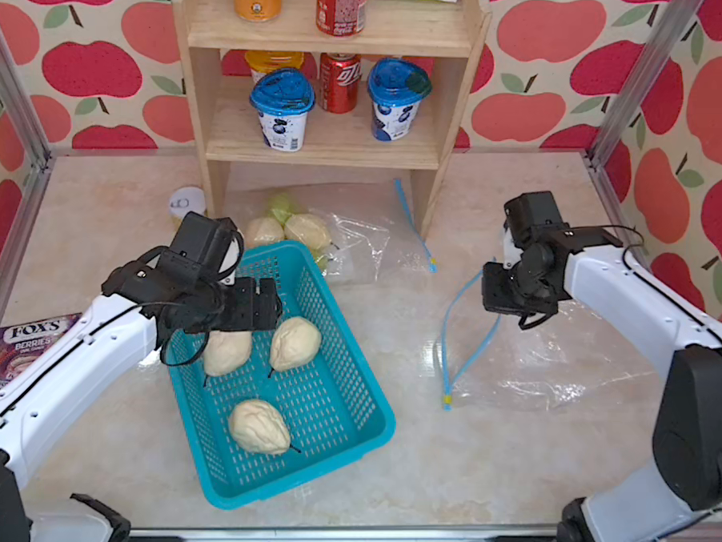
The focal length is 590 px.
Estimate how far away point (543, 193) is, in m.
0.754
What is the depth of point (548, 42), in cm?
108.1
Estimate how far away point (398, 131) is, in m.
0.937
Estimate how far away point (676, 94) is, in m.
1.019
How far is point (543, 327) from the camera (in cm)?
98.1
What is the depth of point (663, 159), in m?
1.050
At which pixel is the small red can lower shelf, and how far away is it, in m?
(338, 75), 0.921 m
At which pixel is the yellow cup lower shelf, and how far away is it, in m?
(259, 63), 0.932 m
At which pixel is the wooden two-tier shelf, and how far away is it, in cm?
(342, 142), 95.5 cm
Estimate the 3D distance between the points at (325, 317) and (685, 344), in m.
0.500
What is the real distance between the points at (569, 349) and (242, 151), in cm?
61.5
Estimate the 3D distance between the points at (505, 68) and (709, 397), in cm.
79.3
